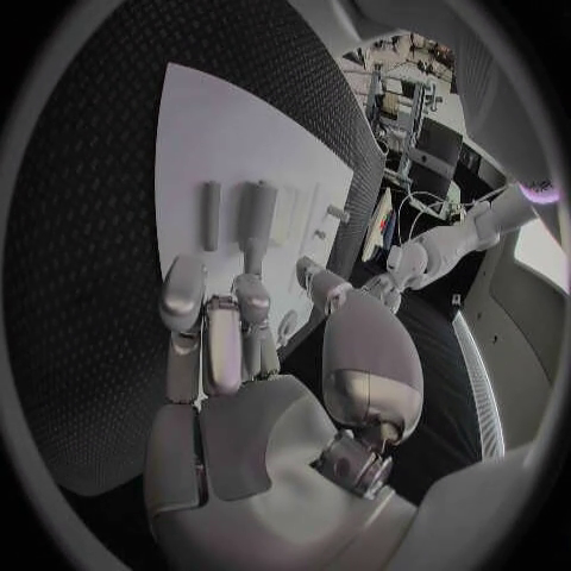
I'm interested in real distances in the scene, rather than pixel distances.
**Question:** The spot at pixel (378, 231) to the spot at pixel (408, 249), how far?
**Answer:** Close to 132.3 cm.

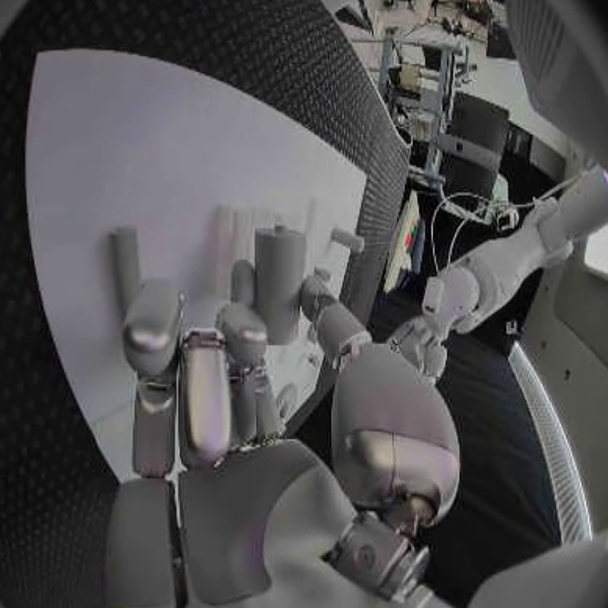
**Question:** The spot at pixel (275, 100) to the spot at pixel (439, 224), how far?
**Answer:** Close to 252.0 cm.

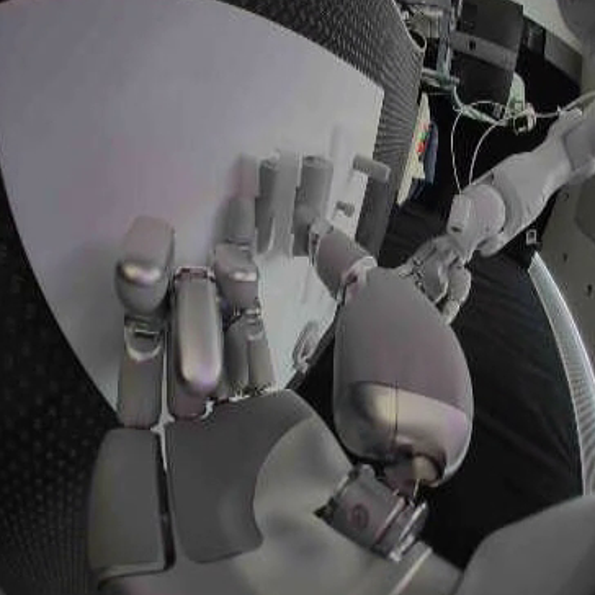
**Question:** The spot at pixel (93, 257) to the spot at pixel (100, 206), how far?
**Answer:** Close to 1.8 cm.

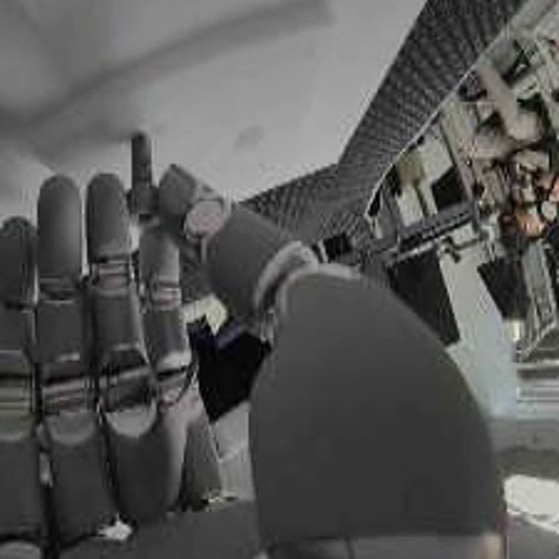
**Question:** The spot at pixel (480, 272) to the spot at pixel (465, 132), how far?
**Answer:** Close to 142.2 cm.

